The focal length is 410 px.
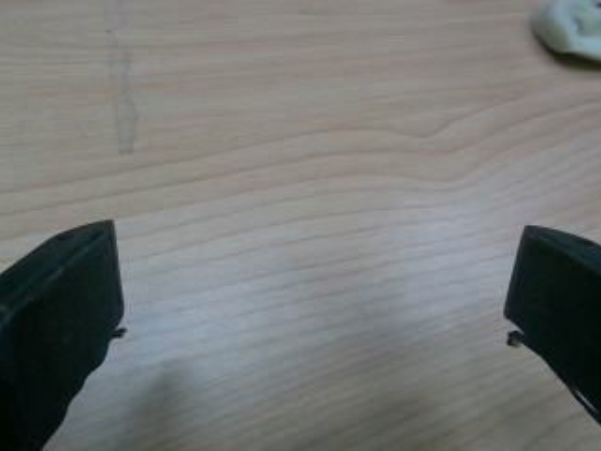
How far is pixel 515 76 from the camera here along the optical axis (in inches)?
8.17

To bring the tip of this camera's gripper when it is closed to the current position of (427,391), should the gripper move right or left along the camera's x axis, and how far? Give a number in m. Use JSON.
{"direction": "right", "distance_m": 0.031}

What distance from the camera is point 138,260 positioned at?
0.129 meters

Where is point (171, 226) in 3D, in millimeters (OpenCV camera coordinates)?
(-45, 0, 139)

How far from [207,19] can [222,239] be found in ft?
0.495

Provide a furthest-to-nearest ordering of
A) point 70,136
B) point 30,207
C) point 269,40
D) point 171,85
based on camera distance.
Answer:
point 269,40, point 171,85, point 70,136, point 30,207

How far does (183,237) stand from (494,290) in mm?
103

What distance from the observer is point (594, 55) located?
213 mm

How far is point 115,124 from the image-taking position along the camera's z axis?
168 mm

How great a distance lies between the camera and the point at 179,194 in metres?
0.147

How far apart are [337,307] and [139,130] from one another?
0.110 meters

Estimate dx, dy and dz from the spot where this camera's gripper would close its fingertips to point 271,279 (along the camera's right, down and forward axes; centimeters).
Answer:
(-1.2, 0.9, 1.5)

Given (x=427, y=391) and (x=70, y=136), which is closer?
(x=427, y=391)

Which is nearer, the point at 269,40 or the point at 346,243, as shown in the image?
the point at 346,243

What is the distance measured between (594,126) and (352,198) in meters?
0.120

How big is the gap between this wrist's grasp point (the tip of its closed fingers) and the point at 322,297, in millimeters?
20

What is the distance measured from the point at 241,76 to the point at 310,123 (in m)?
0.046

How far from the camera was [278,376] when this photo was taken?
0.111 meters

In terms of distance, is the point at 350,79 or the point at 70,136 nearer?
the point at 70,136

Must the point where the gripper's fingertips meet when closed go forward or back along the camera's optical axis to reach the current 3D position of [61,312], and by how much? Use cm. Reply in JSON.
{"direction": "back", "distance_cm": 4.8}

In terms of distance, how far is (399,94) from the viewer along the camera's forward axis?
192 mm

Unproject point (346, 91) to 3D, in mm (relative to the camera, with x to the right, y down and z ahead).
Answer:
(21, -63, 192)

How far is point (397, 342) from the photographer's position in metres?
0.120

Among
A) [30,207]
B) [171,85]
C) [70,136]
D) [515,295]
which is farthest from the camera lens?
[171,85]

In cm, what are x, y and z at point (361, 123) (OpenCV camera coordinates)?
(2.6, -4.4, 17.8)

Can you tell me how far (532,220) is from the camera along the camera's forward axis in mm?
151

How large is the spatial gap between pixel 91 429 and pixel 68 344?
0.152 feet
